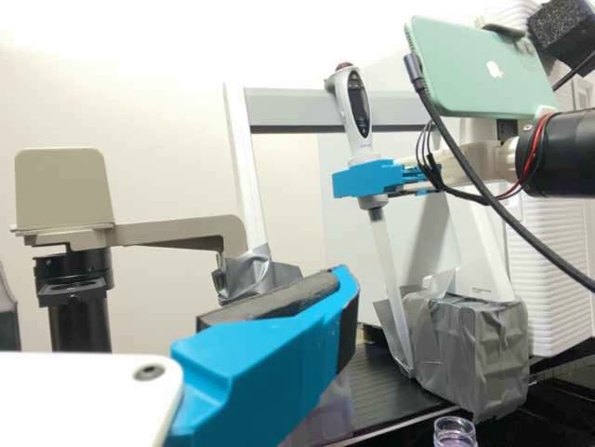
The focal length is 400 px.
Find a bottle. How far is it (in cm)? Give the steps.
Position in the image: (453, 432)
Endpoints: (434, 431), (474, 431)
Apparent span = 474 - 434 = 40 px
Actual span ≈ 3.4 cm
Depth = focal length · actual span / apparent span = 400 · 3.4 / 40 = 34.0 cm
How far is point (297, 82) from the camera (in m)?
1.165
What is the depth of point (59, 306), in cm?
34.9
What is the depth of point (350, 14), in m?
1.212
